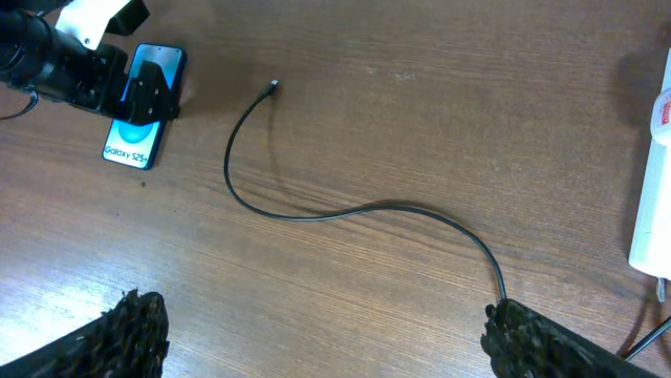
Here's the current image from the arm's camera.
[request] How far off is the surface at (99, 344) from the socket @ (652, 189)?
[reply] 379 mm
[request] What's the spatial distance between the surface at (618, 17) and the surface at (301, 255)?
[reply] 386 mm
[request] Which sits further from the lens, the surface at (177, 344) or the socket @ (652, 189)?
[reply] the surface at (177, 344)
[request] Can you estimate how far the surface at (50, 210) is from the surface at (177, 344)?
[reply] 255 mm
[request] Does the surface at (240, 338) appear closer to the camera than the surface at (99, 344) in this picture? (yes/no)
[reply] no
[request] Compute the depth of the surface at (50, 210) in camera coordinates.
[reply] 442 mm
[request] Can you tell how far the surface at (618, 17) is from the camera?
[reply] 323 mm
